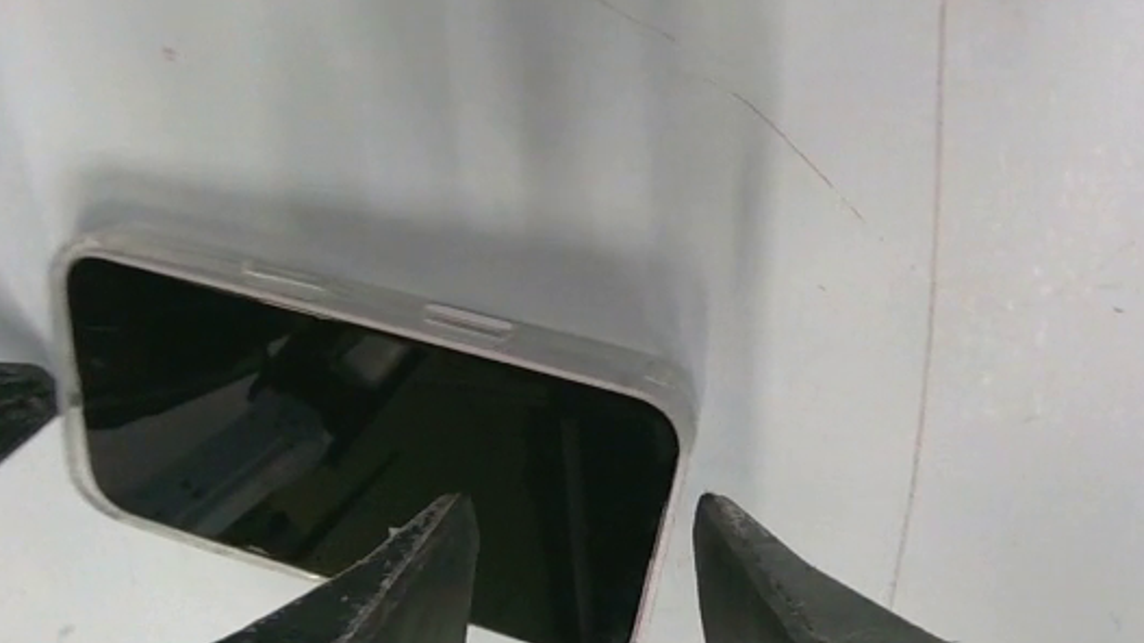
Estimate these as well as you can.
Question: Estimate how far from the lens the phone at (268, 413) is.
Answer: I'd say 20.1 centimeters.

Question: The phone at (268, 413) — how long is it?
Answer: Around 14.9 centimeters, longest side.

